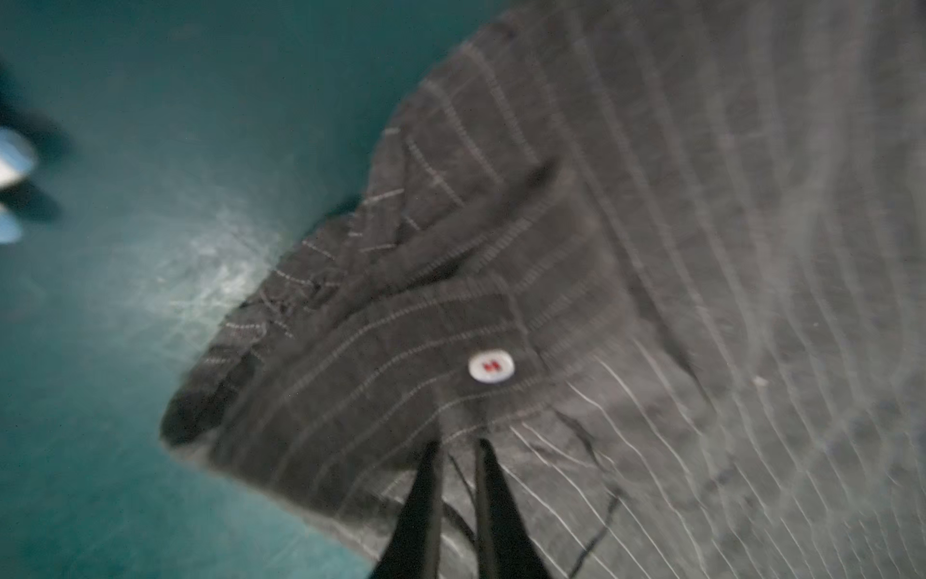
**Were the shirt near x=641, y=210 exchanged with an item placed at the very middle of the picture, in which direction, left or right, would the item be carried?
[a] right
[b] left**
[a]

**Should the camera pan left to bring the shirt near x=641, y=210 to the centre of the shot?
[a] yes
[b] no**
[b]

